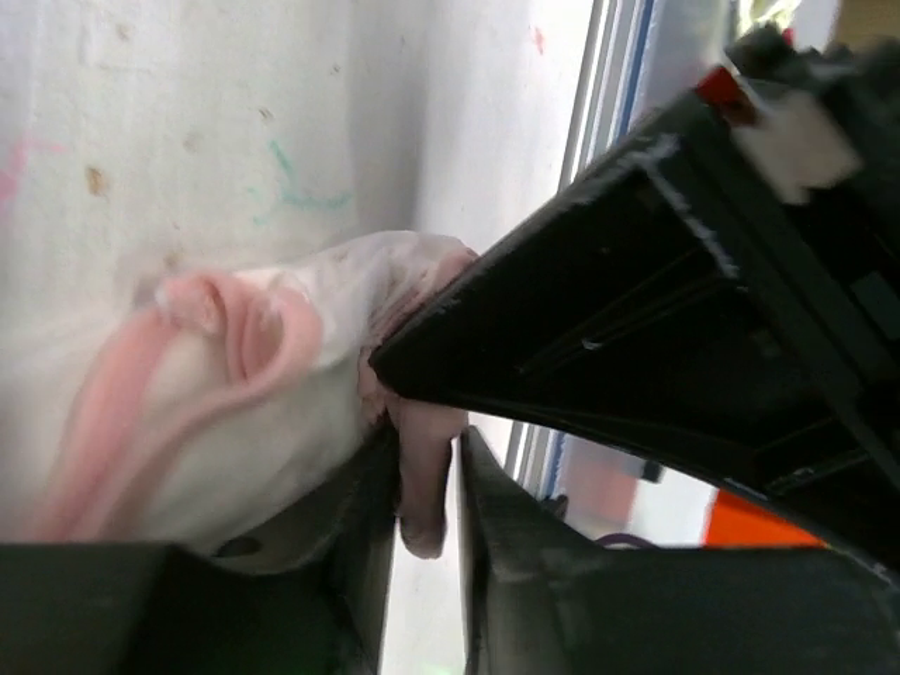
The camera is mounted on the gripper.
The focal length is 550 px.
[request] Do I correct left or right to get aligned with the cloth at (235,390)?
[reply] It's left for the cloth at (235,390).
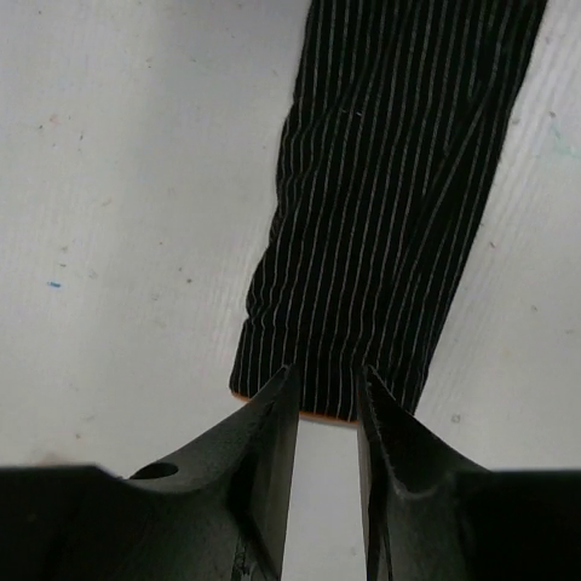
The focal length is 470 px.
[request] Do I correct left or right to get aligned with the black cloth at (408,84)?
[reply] It's right for the black cloth at (408,84).
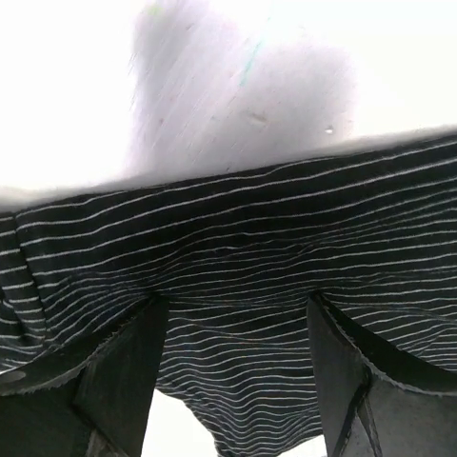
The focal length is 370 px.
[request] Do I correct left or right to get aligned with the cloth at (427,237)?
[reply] It's right for the cloth at (427,237).
